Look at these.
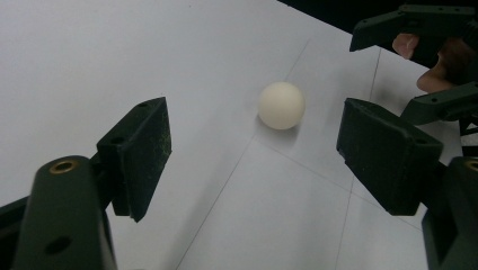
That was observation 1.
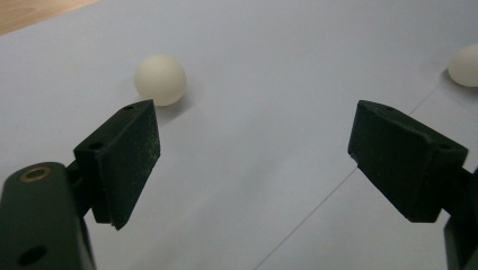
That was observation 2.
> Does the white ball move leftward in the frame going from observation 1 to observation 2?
yes
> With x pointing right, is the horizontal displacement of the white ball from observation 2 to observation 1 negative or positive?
positive
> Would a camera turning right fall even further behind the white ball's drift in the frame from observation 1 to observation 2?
yes
